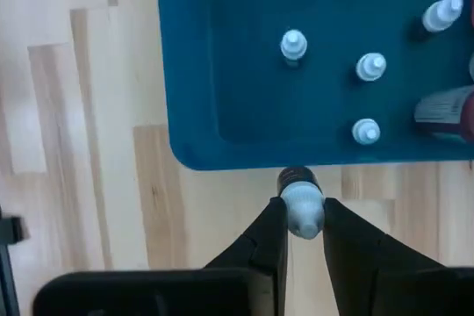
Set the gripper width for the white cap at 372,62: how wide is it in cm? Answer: Just about 2.0 centimeters.
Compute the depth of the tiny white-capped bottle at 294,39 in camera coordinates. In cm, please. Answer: Approximately 18.8 centimeters.
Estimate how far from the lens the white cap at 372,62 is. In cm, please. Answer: Around 18.4 centimeters.
